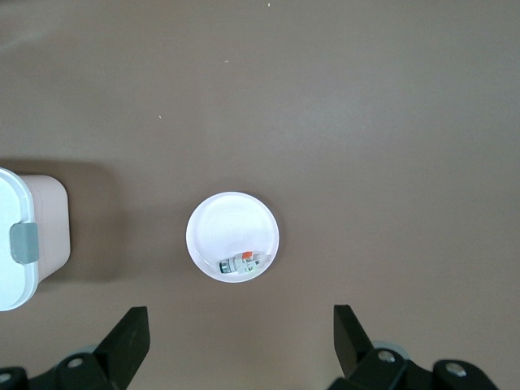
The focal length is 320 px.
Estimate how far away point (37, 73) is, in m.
0.611
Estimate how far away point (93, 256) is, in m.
0.655
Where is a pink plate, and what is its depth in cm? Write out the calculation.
Pixel: (229, 221)
Opposite edges: (186, 237), (279, 237)
Apparent size = 279 − 186 = 93 px
Actual size ≈ 18.5 cm
Distance from the camera = focal length × actual size ÷ apparent size = 320 × 18.5 ÷ 93 = 63.7 cm
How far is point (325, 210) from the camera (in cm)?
62.8
